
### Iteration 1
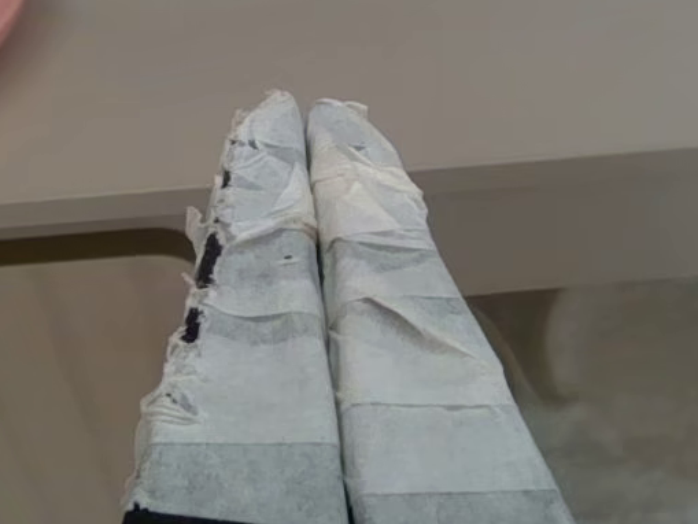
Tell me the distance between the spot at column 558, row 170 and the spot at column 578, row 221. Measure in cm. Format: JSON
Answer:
{"value_cm": 4}

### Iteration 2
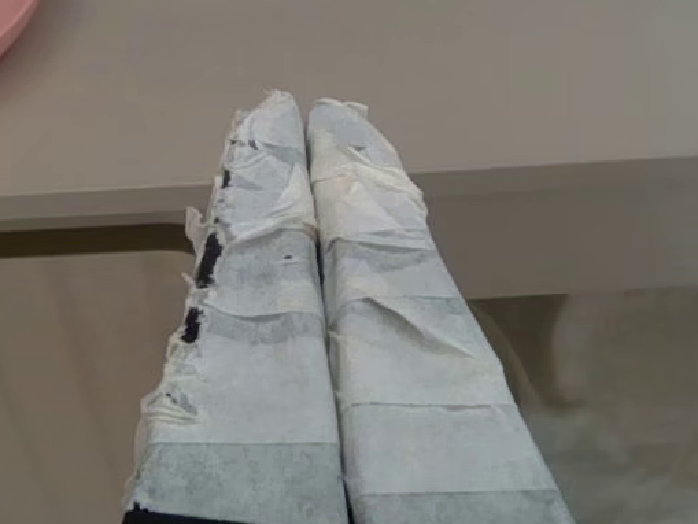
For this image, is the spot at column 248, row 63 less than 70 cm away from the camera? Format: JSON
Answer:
{"value": true}
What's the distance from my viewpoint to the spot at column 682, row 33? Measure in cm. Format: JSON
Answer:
{"value_cm": 43}
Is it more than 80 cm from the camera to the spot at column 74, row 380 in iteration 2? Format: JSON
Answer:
{"value": false}
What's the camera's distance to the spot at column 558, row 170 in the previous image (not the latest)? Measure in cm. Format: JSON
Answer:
{"value_cm": 38}

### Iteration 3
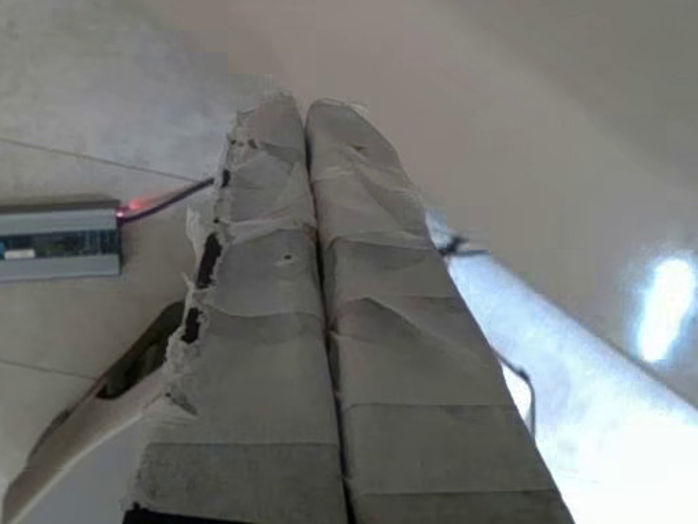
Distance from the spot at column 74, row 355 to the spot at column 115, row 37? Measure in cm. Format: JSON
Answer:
{"value_cm": 48}
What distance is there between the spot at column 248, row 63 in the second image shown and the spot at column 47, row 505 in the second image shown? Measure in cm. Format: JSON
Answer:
{"value_cm": 31}

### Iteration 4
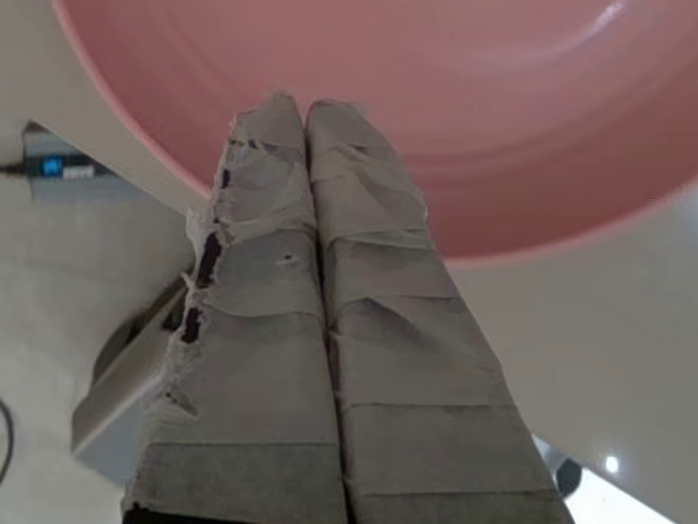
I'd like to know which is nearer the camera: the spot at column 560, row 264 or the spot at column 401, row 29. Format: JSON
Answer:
{"value": "spot at column 401, row 29"}
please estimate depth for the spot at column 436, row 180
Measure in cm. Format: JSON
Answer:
{"value_cm": 25}
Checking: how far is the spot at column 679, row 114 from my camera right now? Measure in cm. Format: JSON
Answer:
{"value_cm": 24}

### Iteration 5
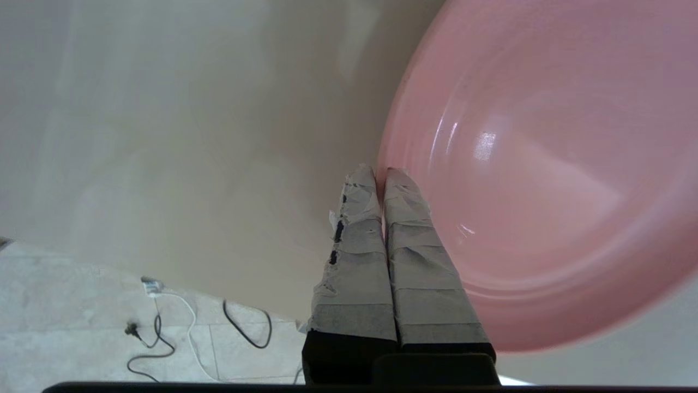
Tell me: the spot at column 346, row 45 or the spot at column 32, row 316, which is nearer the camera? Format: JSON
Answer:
{"value": "spot at column 346, row 45"}
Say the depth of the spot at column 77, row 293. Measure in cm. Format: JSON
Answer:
{"value_cm": 125}
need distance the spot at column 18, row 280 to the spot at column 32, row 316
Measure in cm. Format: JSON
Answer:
{"value_cm": 16}
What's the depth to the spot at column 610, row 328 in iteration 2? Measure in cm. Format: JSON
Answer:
{"value_cm": 83}
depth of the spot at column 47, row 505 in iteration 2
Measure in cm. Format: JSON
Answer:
{"value_cm": 53}
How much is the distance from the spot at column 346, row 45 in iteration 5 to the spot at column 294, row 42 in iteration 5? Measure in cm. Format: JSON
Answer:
{"value_cm": 2}
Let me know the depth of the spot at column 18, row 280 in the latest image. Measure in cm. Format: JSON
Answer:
{"value_cm": 120}
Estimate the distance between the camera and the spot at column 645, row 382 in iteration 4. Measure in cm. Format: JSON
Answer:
{"value_cm": 31}
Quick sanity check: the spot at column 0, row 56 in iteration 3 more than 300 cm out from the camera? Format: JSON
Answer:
{"value": false}
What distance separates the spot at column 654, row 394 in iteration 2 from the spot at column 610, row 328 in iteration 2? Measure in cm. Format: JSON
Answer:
{"value_cm": 7}
